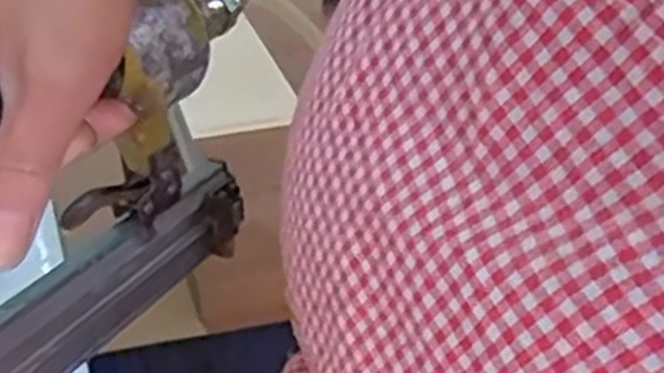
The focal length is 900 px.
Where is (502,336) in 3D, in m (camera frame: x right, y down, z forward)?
(0.026, 0.024, 0.149)

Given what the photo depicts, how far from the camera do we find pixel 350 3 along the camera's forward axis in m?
0.24

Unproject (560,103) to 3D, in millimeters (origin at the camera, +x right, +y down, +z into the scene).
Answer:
(35, -13, 151)

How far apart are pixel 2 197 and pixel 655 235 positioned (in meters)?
0.18

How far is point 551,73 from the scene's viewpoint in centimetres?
15.2

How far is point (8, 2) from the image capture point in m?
0.24

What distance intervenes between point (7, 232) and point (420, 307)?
0.462 feet

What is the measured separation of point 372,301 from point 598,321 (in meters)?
0.05

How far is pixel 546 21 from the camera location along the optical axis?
152mm

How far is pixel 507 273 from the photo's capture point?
0.488 ft

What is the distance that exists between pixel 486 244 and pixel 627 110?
0.097ft

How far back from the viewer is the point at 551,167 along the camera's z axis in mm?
151

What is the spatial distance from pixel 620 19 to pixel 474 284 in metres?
0.05

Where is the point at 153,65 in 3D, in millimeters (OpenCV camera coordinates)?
(-64, -43, 317)

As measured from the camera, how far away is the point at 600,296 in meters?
0.14

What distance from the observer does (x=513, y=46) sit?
156 mm

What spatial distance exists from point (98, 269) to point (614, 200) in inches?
9.17

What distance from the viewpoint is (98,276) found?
33.4cm
